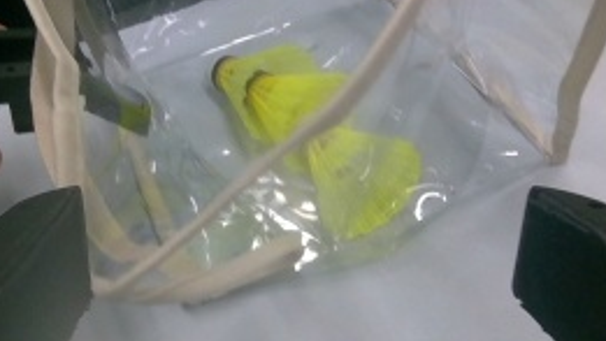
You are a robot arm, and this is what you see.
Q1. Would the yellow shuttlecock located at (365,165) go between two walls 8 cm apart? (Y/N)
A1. Y.

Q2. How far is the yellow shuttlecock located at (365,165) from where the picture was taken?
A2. Close to 29.7 cm.

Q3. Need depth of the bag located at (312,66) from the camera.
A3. It's 33.0 cm away.

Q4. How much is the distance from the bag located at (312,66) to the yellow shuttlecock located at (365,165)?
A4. The distance is about 7.9 cm.

